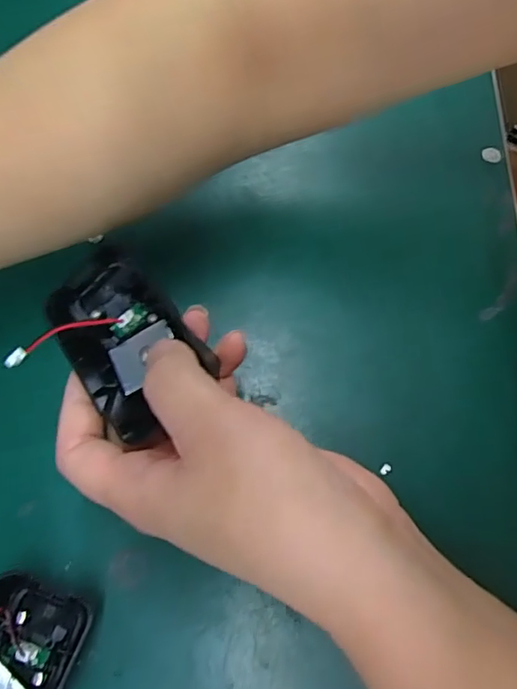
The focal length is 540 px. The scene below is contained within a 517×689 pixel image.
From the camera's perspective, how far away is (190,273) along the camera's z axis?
283 millimetres

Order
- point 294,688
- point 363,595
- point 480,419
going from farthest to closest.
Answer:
point 480,419, point 294,688, point 363,595

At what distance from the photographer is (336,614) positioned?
148 mm

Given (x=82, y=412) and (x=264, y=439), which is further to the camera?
(x=82, y=412)

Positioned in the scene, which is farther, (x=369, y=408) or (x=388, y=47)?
(x=369, y=408)

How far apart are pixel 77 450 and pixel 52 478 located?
0.06 meters

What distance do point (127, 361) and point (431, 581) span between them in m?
0.13

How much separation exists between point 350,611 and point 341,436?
0.356 feet

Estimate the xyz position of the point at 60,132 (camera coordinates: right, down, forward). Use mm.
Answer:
(-70, -76, 192)

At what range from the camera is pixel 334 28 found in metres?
0.18

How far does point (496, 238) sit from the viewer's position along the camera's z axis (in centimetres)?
28.7

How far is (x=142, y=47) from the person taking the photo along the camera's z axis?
186mm

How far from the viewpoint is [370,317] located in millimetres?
272

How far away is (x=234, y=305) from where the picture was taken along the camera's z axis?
0.905 feet

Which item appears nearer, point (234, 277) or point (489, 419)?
point (489, 419)

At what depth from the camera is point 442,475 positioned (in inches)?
9.54

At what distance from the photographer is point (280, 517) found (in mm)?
146

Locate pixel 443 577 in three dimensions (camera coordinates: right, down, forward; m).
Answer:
(0.054, 0.068, 0.157)

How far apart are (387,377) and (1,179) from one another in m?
0.18

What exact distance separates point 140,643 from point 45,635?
0.04m

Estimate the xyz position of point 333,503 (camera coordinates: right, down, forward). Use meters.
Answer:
(0.020, 0.043, 0.147)

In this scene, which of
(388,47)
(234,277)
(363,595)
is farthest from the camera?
(234,277)

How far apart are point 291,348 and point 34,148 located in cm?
14.0
